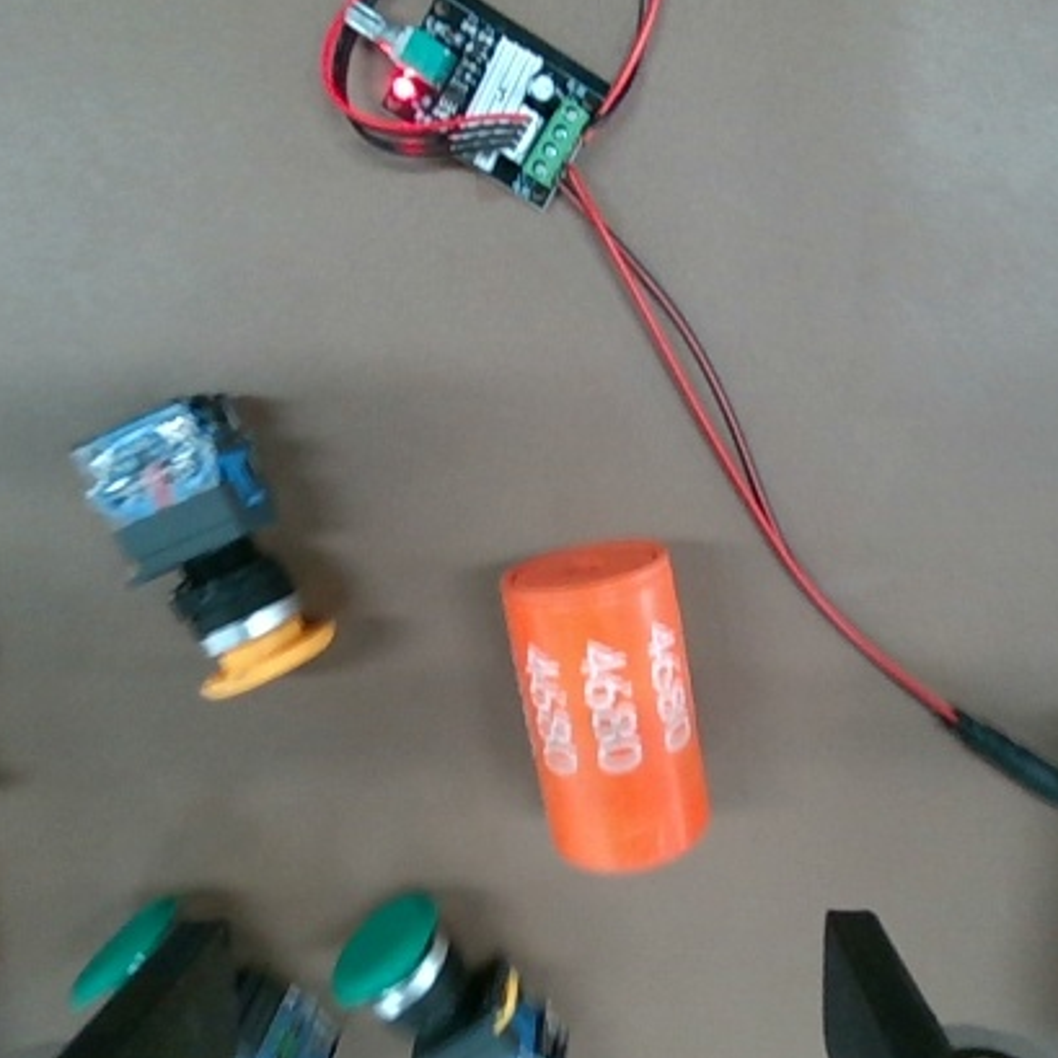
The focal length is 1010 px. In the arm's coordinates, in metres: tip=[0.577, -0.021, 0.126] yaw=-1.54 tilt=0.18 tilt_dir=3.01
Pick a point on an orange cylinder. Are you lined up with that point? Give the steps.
Orange cylinder: pixel (593, 611)
Spot straight below the gripper: (568, 702)
Gap right in the picture: about 0.008 m
Gap up in the picture: about 0.025 m
Picture right, in the arm's axes = (cos(yaw), sin(yaw)) = (cos(-1.54), sin(-1.54)) = (0.031, -1.000)
Picture up, in the arm's axes = (-sin(yaw), cos(yaw)) = (1.000, 0.031)
Move = gap right * picture right + gap up * picture up = 0.008 * (0.031, -1.000) + 0.025 * (1.000, 0.031) = (0.025, -0.007) m
Goal = tip + move = (0.577, -0.021) + (0.025, -0.007) = (0.602, -0.028) m
Length of the move = sqrt(0.025^2 + (-0.007)^2) = 0.026 m
Lined up (within 0.02 m)? 0.026 >= 0.02, so no
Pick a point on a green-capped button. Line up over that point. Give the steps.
Green-capped button: pixel (391, 942)
Spot straight below the gripper: (568, 702)
Gap right in the picture: about -0.058 m
Gap up in the picture: about -0.087 m
Picture right, in the arm's axes = (cos(yaw), sin(yaw)) = (cos(-1.54), sin(-1.54)) = (0.031, -1.000)
Picture up, in the arm's axes = (-sin(yaw), cos(yaw)) = (1.000, 0.031)
Move = gap right * picture right + gap up * picture up = -0.058 * (0.031, -1.000) + (-0.087) * (1.000, 0.031) = (-0.089, 0.055) m
Goal = tip + move = (0.577, -0.021) + (-0.089, 0.055) = (0.488, 0.034) m
Length of the move = sqrt((-0.089)^2 + 0.055^2) = 0.105 m
Lined up before the move (within 0.02 m)? 0.105 >= 0.02, so no
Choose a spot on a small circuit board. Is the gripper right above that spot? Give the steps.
Small circuit board: pixel (500, 68)
Spot straight below the gripper: (568, 702)
Gap right in the picture: about -0.014 m
Gap up in the picture: about 0.158 m
Picture right, in the arm's axes = (cos(yaw), sin(yaw)) = (cos(-1.54), sin(-1.54)) = (0.031, -1.000)
Picture up, in the arm's axes = (-sin(yaw), cos(yaw)) = (1.000, 0.031)
Move = gap right * picture right + gap up * picture up = -0.014 * (0.031, -1.000) + 0.158 * (1.000, 0.031) = (0.158, 0.019) m
Goal = tip + move = (0.577, -0.021) + (0.158, 0.019) = (0.735, -0.002) m
Length of the move = sqrt(0.158^2 + 0.019^2) = 0.159 m
Lined up (within 0.02 m)? 0.159 >= 0.02, so no
